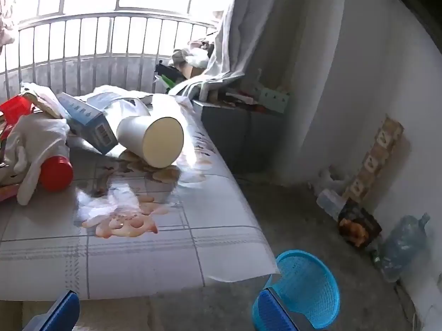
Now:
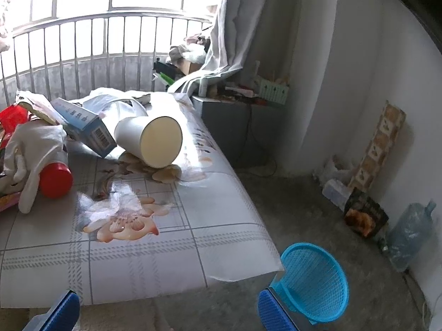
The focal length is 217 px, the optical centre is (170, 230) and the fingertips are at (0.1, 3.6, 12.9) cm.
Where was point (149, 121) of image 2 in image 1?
[153, 120]
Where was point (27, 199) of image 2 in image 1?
[26, 191]
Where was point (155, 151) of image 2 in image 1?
[157, 151]
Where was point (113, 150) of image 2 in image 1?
[114, 148]
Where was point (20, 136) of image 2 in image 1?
[22, 128]
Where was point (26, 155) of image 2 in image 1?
[28, 147]
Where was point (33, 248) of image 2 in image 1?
[30, 241]
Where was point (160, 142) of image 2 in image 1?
[162, 142]
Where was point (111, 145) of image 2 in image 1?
[112, 142]
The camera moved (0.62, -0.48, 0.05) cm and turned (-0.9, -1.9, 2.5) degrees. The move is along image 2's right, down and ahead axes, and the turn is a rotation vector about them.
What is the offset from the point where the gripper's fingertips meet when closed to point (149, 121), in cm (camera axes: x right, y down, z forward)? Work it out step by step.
Match in image 1: (153, 120)
Lens distortion: too large to triangulate
Depth by eye ≈ 23.0 cm
Right of the camera ≈ -2.5 cm
Down from the camera ≈ -12.9 cm
From the fingertips = (right, down, depth) - fingertips = (-2.5, -12.9, 23.0) - (0.1, 3.6, 12.9) = (-2.6, -16.5, 10.1) cm
Would closing now pinch that exact spot? no
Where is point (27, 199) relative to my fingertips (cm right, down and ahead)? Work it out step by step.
Match in image 1: (26, 191)
Lens distortion: too large to triangulate
Depth by eye ≈ 20.0 cm
Right of the camera ≈ -15.9 cm
Down from the camera ≈ -3.4 cm
From the fingertips = (right, down, depth) - fingertips = (-15.9, -3.4, 20.0) - (0.1, 3.6, 12.9) = (-16.0, -7.0, 7.1) cm
Would closing now pinch that exact spot? no
